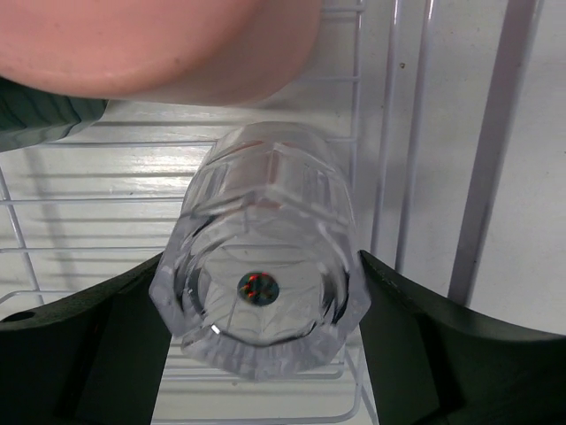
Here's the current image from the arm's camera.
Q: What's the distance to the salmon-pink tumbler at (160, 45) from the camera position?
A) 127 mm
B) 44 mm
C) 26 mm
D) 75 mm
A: B
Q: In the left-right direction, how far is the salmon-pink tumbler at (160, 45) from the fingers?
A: left by 9 mm
